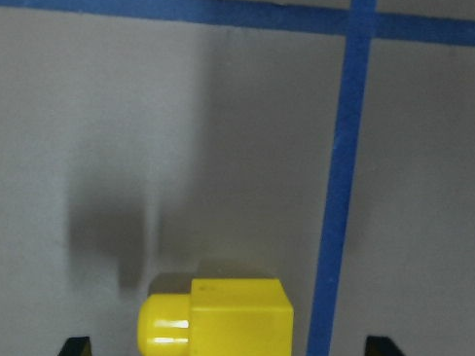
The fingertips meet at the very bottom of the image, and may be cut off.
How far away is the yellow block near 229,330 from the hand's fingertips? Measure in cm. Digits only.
0.6
